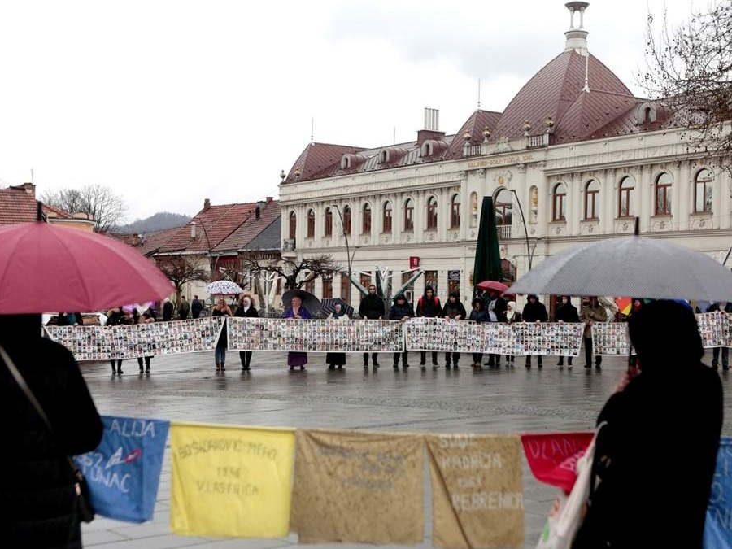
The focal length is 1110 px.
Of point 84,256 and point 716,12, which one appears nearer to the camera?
point 84,256

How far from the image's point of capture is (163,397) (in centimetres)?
1921

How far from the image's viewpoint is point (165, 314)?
106 ft

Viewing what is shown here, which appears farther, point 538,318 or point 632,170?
point 632,170

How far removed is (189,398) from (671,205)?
42.3m

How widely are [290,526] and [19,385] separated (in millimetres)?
2031

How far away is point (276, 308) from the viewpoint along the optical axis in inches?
2696

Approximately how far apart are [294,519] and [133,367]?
23.6 meters

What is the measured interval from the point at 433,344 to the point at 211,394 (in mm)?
9753

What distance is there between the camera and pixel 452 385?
21.8m

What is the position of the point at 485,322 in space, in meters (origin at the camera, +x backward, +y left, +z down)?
(-28.56, -3.08, 1.23)

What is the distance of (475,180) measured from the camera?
68025mm

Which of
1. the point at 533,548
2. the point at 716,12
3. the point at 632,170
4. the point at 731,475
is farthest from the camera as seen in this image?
the point at 632,170

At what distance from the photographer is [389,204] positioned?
75.5 m

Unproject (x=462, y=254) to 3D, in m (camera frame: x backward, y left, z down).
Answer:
(-69.08, -5.99, -1.21)

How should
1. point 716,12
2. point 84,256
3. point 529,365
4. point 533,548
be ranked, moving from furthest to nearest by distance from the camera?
point 529,365
point 716,12
point 533,548
point 84,256

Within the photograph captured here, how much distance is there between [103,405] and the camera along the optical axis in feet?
57.7

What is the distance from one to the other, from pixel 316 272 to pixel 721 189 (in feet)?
86.8

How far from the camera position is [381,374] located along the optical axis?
2556 cm

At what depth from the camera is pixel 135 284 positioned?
195 inches

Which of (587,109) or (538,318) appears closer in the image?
(538,318)

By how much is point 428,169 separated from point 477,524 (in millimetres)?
66396

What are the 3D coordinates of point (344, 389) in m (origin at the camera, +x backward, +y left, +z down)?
(-20.67, 0.40, 2.15)
